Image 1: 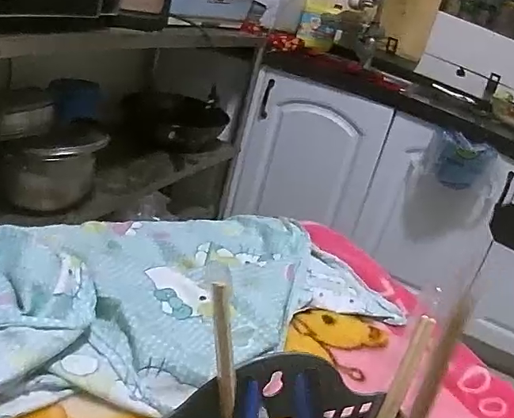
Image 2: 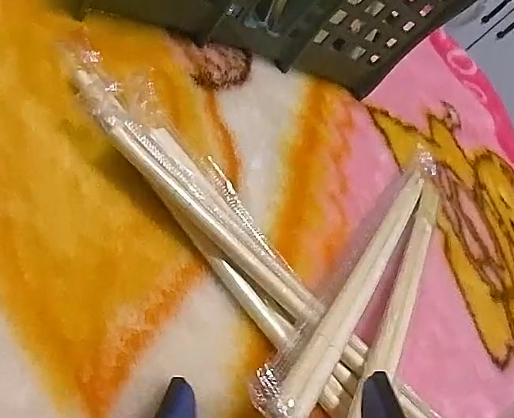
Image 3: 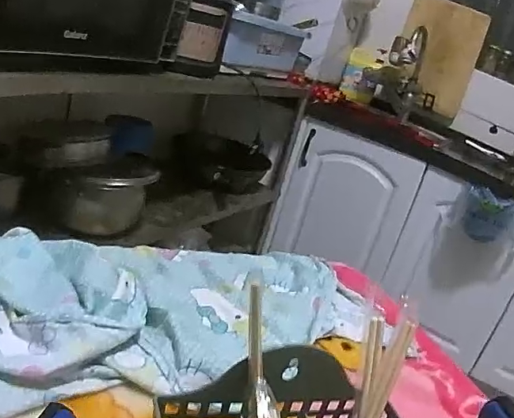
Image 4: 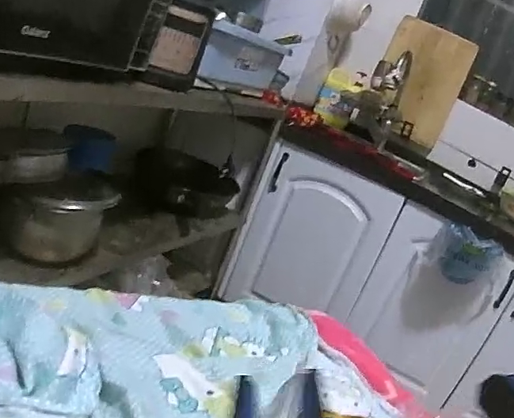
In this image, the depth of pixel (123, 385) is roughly 0.39m.
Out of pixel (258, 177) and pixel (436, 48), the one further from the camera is pixel (436, 48).
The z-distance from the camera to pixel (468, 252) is 1.22m.
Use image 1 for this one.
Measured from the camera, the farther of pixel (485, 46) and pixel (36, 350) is pixel (485, 46).
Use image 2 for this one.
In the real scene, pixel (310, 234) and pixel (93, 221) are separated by 0.08m, point to point.
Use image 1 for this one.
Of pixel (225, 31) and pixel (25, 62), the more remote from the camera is pixel (225, 31).
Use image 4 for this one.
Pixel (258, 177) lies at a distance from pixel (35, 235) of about 0.82m.
